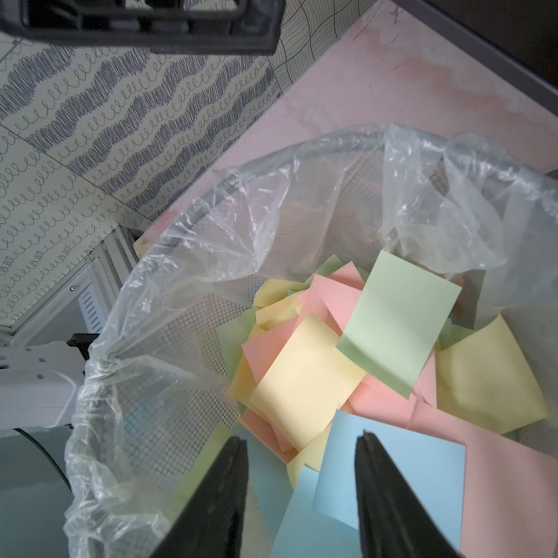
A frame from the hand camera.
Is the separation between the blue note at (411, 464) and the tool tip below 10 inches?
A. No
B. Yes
B

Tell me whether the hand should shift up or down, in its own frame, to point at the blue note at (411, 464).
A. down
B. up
A

